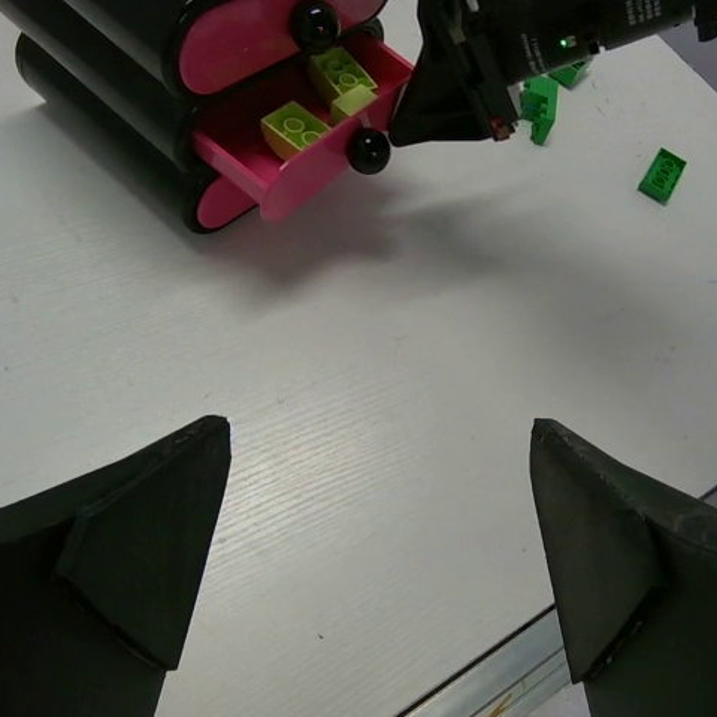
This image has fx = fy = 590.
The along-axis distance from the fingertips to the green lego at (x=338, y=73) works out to 13 inches.
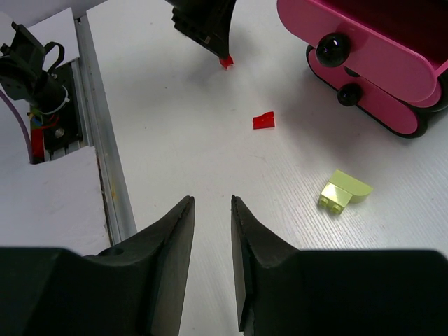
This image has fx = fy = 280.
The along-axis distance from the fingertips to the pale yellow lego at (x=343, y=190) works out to 4 inches.
